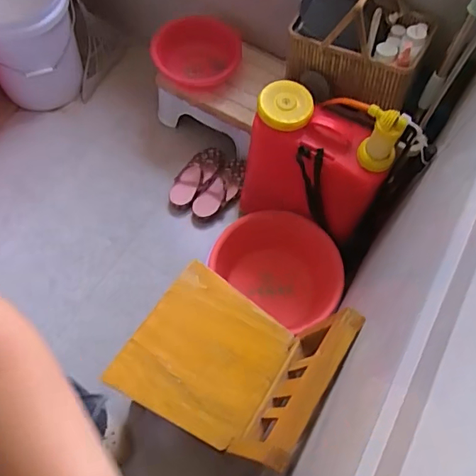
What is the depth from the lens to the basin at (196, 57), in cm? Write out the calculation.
Edges: (149, 53), (242, 53)
Actual span parallel to the image plane ≈ 26.1 cm
Apparent span = 242 - 149 = 93 px
Focal length ≈ 480 px
Distance = focal length × actual span / apparent span = 480 × 26.1 / 93 = 134.7 cm
